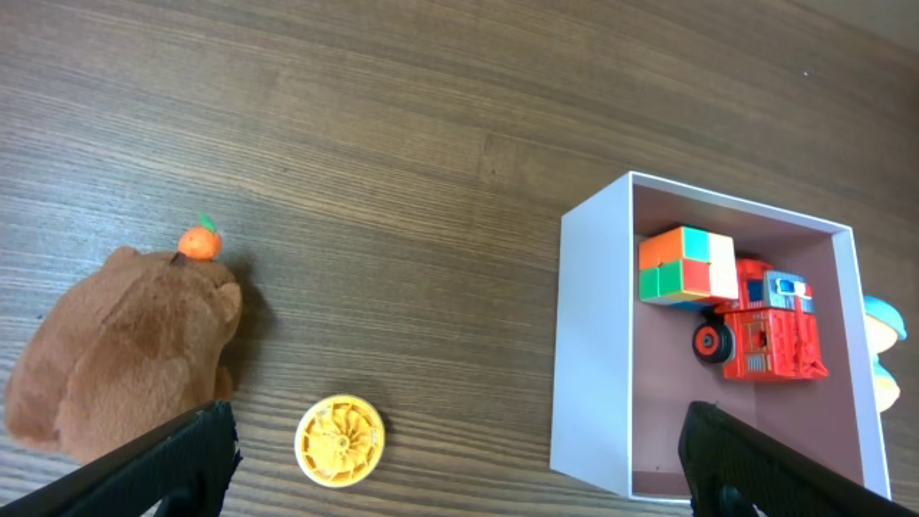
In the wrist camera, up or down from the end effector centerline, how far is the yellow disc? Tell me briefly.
140 millimeters down.

